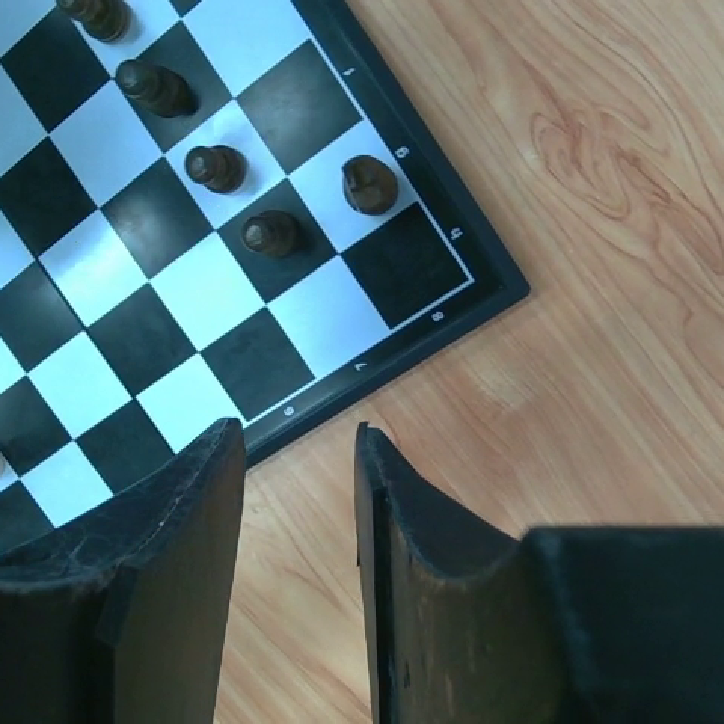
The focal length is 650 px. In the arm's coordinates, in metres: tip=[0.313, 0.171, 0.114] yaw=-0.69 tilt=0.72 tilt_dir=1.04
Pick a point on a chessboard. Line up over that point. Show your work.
Chessboard: at (64, 320)
Going straight down, the gripper lands at: (340, 370)
Offset right in the picture: about -0.106 m
Offset up in the picture: about 0.017 m
Picture right, in the arm's axes = (cos(yaw), sin(yaw)) = (cos(-0.69), sin(-0.69)) = (0.771, -0.637)
Picture up, in the arm's axes = (-sin(yaw), cos(yaw)) = (0.637, 0.771)
Move = offset right * picture right + offset up * picture up = -0.106 * (0.771, -0.637) + 0.017 * (0.637, 0.771) = (-0.071, 0.081) m
Goal = tip + move = (0.313, 0.171) + (-0.071, 0.081) = (0.242, 0.252) m
Distance to move = sqrt((-0.071)^2 + 0.081^2) = 0.108 m
Lined up to begin with (within 0.02 m)? 0.108 >= 0.02, so no
